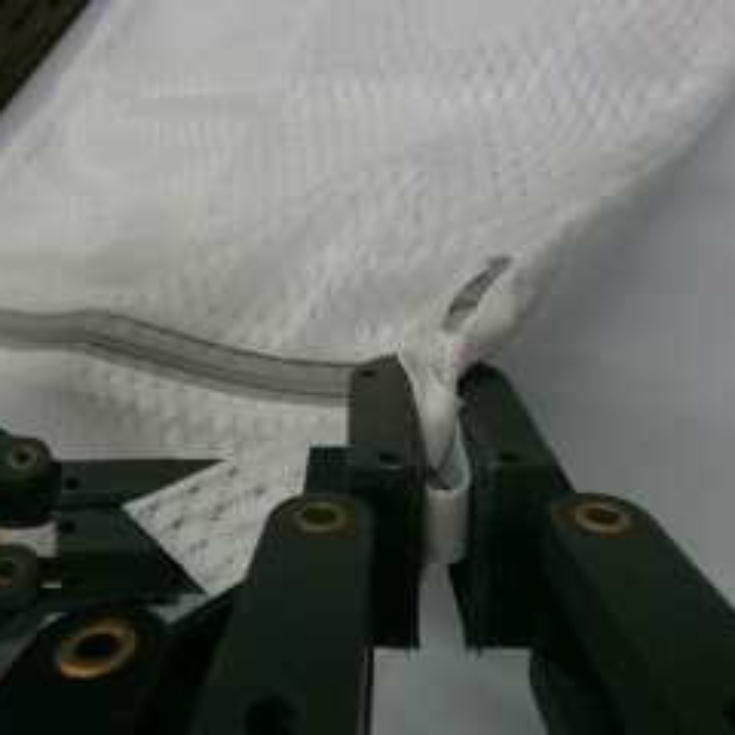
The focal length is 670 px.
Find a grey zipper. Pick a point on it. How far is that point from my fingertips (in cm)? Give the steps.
Where the fingertips would meet: pixel (418, 418), depth ≈ 11.2 cm
Grey zipper: pixel (102, 335), depth ≈ 18.6 cm
Ahead = object depth - fingertip depth = 18.6 - 11.2 = 7.4 cm
Right of the fingertips ≈ -8.2 cm
Down from the fingertips ≈ -1.8 cm
Distance = √(ahead² + right² + down²) = √(7.4² + (-8.2)² + (-1.8)²) = 11.2 cm
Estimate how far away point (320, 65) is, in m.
0.229
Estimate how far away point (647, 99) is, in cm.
15.8
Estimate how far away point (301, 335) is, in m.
0.166
